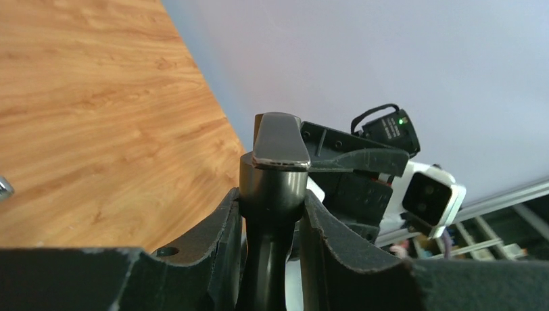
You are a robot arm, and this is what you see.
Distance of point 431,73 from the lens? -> Point 431,73 sits about 73.7cm away.
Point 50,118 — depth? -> Depth: 39.1cm.
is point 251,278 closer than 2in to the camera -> No
